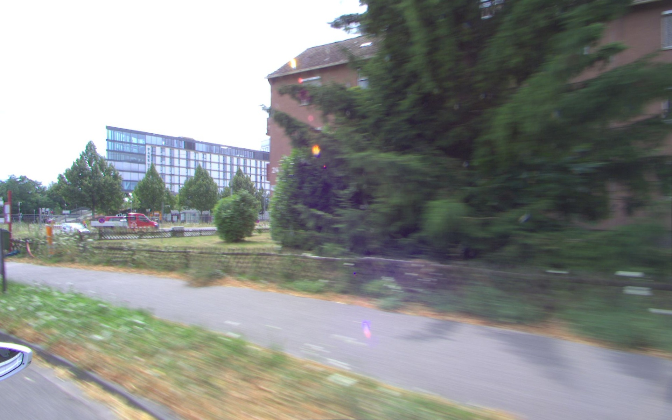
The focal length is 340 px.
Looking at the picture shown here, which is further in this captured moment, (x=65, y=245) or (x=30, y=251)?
(x=30, y=251)

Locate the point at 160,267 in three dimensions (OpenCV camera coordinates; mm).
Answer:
(-4540, 1274, 8891)

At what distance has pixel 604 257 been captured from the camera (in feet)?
16.4

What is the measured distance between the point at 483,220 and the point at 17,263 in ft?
44.1

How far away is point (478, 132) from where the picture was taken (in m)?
8.29

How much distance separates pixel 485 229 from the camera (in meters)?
6.75

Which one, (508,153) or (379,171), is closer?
(379,171)

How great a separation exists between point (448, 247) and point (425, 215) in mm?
671

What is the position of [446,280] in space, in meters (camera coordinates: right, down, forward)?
(1.99, 1.11, 6.19)

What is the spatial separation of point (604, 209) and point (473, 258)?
3151 millimetres

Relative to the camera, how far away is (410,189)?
584cm

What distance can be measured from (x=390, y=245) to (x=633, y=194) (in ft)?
17.1

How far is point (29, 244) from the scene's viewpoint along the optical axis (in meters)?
12.2

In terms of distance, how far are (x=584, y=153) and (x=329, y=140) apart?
20.4 feet

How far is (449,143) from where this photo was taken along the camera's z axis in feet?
26.8

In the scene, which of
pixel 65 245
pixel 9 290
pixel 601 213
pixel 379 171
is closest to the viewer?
pixel 379 171

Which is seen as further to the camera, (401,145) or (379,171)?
(401,145)

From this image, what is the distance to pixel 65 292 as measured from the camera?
6779 mm

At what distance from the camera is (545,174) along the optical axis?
7189 mm

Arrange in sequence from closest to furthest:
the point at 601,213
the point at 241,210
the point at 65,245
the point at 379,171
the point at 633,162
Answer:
the point at 379,171 < the point at 633,162 < the point at 601,213 < the point at 65,245 < the point at 241,210

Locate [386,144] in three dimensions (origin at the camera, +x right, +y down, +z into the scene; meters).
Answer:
(1.25, -1.71, 8.51)

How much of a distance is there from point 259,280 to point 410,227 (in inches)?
130

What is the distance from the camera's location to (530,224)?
21.8 feet
